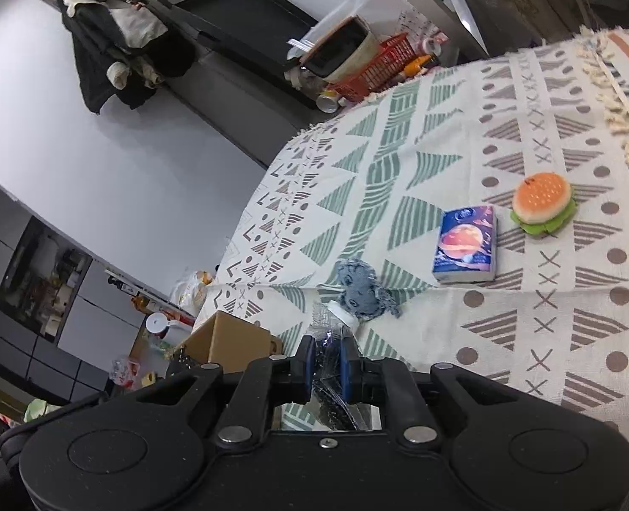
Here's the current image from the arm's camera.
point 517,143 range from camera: 26.7 cm
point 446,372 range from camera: 8.2 cm
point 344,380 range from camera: 9.6 cm
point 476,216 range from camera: 24.5 cm
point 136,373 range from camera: 207.8 cm
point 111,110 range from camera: 119.0 cm
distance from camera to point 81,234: 113.6 cm
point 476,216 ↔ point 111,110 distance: 162.4 cm
